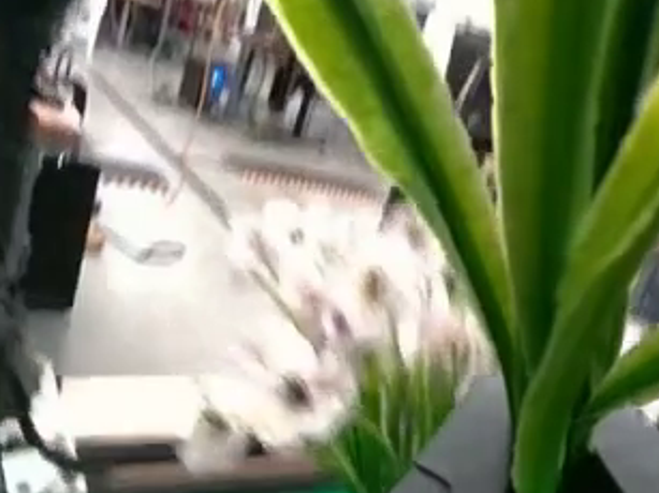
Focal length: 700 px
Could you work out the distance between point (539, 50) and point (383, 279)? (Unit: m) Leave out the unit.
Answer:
0.187
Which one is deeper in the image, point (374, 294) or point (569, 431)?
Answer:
point (374, 294)
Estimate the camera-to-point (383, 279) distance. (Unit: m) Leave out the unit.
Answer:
0.257
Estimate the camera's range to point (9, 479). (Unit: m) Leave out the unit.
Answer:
0.517
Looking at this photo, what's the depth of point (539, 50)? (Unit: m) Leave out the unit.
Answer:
0.073
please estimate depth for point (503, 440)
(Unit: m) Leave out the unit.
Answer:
0.076
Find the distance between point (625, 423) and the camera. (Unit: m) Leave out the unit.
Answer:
0.077
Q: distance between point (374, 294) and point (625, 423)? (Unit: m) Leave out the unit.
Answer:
0.179
